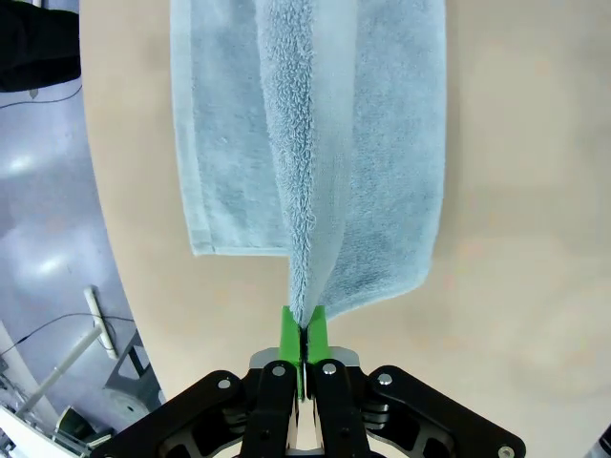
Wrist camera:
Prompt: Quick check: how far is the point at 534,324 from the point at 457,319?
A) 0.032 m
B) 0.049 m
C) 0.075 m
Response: C

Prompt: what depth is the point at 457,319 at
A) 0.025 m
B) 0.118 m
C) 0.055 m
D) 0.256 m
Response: D

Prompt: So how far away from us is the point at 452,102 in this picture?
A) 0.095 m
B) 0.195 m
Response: B

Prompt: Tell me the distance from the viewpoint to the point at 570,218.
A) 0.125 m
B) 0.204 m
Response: B

